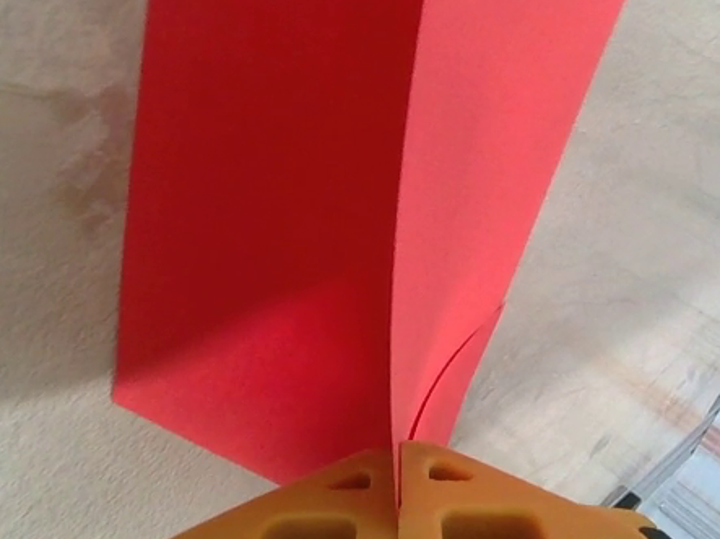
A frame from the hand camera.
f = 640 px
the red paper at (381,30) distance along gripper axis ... 0.8 inches.
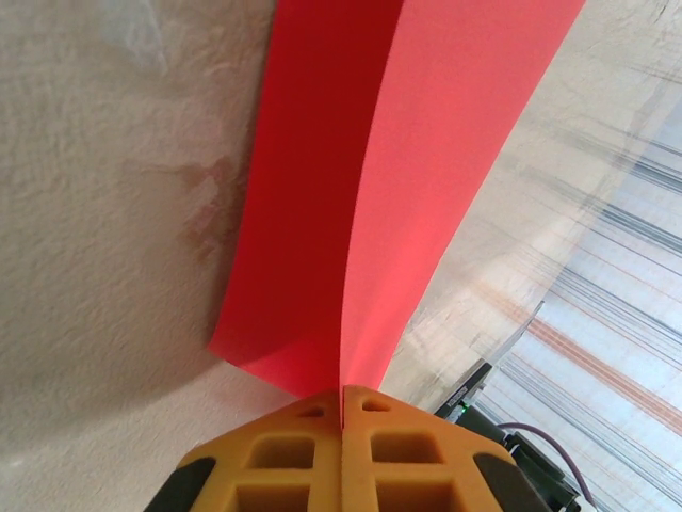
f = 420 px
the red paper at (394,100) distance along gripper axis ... 0.7 inches.
